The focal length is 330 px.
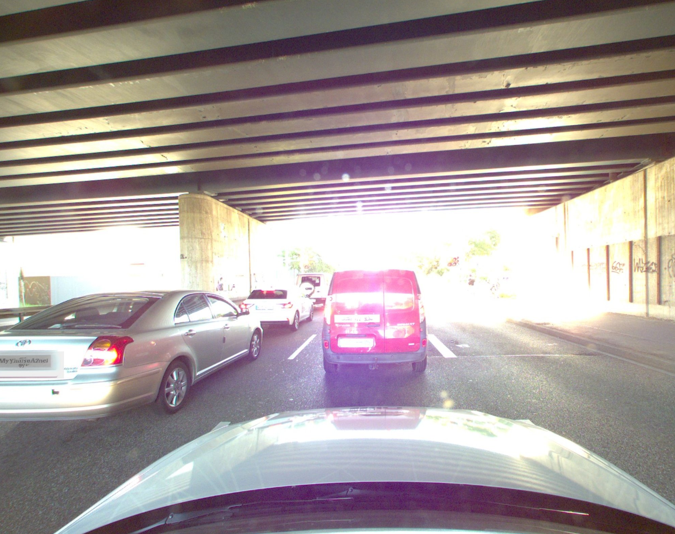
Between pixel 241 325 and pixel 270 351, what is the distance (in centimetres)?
176

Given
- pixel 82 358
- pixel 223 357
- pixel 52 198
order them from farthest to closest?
pixel 52 198
pixel 223 357
pixel 82 358

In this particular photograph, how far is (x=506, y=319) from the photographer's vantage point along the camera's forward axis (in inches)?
449

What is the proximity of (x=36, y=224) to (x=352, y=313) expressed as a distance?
2386 cm

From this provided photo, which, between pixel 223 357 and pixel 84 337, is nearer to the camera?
pixel 84 337

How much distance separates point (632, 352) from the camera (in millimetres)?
5584

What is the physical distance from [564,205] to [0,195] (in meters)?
25.1

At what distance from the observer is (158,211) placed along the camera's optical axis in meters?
18.1

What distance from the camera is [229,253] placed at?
49.3 feet

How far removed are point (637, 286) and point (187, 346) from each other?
12700 millimetres

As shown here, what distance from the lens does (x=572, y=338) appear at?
24.3ft

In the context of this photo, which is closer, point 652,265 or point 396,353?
point 396,353

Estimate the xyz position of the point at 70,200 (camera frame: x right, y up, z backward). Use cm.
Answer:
(-1126, 274, -1544)

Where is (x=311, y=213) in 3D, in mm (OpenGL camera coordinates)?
(-1346, 2976, -19009)

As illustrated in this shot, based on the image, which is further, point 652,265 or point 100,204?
point 100,204

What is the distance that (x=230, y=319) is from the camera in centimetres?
565

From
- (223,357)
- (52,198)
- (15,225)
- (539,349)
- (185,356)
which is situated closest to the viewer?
(185,356)

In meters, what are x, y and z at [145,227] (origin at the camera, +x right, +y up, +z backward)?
(-12.35, 2.45, -22.95)

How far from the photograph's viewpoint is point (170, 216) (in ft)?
62.4

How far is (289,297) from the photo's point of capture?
10447 mm

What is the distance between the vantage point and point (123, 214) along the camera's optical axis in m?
18.6

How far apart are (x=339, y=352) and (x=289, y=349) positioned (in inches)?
109

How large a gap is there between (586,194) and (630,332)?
23.9 feet
